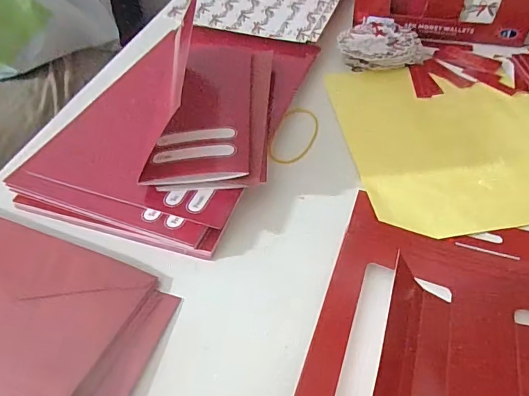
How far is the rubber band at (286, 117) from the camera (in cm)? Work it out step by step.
Opposite edges: (308, 109), (279, 164)
Real size ≈ 5.8 cm
Size in the image = √((308 - 279)² + (164 - 109)²) = 62 px
Focal length ≈ 430 px
Depth = focal length × real size / size in the image = 430 × 5.8 / 62 = 40.2 cm
